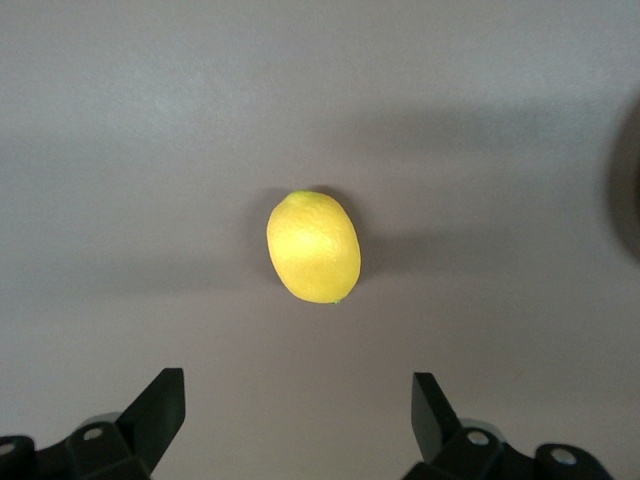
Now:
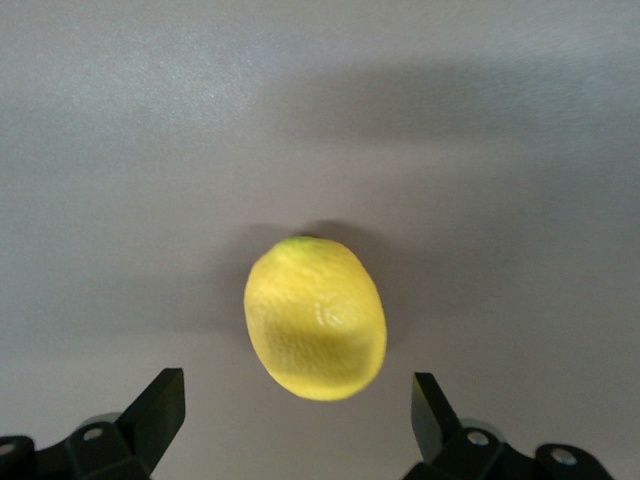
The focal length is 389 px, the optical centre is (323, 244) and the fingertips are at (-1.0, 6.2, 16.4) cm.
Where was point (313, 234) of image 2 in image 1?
[312, 193]
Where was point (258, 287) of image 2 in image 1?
[276, 220]
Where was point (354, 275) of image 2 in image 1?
[338, 213]
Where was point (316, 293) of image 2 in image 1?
[314, 220]
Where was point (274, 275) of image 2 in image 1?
[287, 211]
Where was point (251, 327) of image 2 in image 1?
[272, 247]
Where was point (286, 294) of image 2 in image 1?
[295, 222]
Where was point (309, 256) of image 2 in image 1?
[309, 199]
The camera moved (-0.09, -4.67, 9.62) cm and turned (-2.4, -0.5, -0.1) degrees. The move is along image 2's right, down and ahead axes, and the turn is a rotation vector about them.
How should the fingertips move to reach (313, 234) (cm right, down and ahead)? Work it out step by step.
Match in image 1: (312, 193)
Lens distortion: small
Corrected for the turn = (312, 193) rotated by (2.4, 0.5, 0.1) degrees = (315, 176)
Shift in y = 176 - 234 = -58 px
Pixels from centre = 176 - 244 = -68 px
Depth = (focal length * move down - pixels from centre * move ahead) / shift = (389 * (-4.67) - (-68) * 9.62) / (-58) = (-1816.63 - (-654.16)) / (-58) = -1162.47 / (-58) = 20.0 cm
Right of the camera = (x - centre x) * depth / focal length = (313 - 323) * 20.0 / 389 = -0.5 cm
Down from the camera = (y - centre y) * depth / focal length = (234 - 244) * 20.0 / 389 = -0.5 cm
From the fingertips = (right, down, depth) - fingertips = (-0.5, -0.5, 20.0) - (-1.0, 6.2, 16.4) = (0.5, -6.7, 3.6) cm
Between the fingers? no
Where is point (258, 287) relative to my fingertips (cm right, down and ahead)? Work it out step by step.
Match in image 1: (276, 220)
Lens distortion: small
Corrected for the turn = (276, 220) rotated by (2.4, 0.5, 0.1) degrees = (279, 204)
Shift in y = 204 - 287 = -83 px
Pixels from centre = 204 - 244 = -40 px
Depth = (focal length * move down - pixels from centre * move ahead) / shift = (389 * (-4.67) - (-40) * 9.62) / (-83) = (-1816.63 - (-384.8)) / (-83) = -1431.83 / (-83) = 17.3 cm
Right of the camera = (x - centre x) * depth / focal length = (258 - 323) * 17.3 / 389 = -2.9 cm
Down from the camera = (y - centre y) * depth / focal length = (287 - 244) * 17.3 / 389 = 1.9 cm
From the fingertips = (right, down, depth) - fingertips = (-2.9, 1.9, 17.3) - (-1.0, 6.2, 16.4) = (-1.9, -4.3, 0.9) cm
Between the fingers? no
